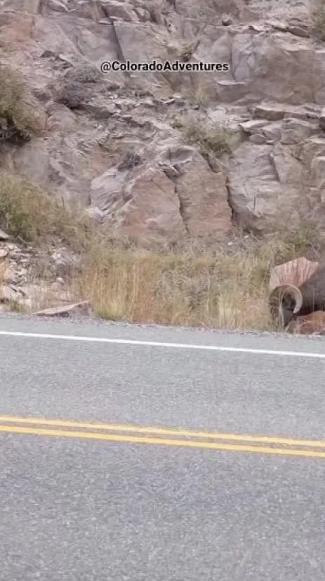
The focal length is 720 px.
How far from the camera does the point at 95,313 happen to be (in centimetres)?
914

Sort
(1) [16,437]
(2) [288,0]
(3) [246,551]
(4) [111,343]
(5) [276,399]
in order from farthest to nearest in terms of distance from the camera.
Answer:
(2) [288,0], (4) [111,343], (5) [276,399], (1) [16,437], (3) [246,551]

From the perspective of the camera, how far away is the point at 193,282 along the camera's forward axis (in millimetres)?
11937

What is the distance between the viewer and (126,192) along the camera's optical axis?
51.1 ft

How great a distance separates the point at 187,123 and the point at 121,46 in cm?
329

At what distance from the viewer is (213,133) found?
16568mm

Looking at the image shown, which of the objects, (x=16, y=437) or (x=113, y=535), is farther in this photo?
(x=16, y=437)

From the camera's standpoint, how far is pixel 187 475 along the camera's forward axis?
13.6 feet

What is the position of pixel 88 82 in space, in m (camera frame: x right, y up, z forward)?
(-1.85, 5.18, 17.97)

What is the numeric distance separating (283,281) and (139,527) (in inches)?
294

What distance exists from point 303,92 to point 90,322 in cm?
1142

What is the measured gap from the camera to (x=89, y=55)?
1863 cm

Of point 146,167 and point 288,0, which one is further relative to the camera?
point 288,0

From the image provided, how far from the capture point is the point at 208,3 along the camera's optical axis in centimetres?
1934

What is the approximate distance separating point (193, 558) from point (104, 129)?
49.4 feet

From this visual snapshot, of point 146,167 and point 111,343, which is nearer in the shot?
point 111,343

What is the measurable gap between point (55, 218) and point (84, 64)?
19.0 ft

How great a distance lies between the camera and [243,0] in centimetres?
1937

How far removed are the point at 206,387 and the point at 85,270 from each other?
279 inches

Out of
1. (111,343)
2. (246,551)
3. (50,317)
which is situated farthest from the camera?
(50,317)

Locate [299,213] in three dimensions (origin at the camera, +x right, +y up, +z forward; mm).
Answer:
(3019, 1688, 15915)

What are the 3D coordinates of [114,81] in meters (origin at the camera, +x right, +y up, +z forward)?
(-1.22, 5.27, 18.24)

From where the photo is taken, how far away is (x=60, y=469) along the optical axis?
4.16 metres
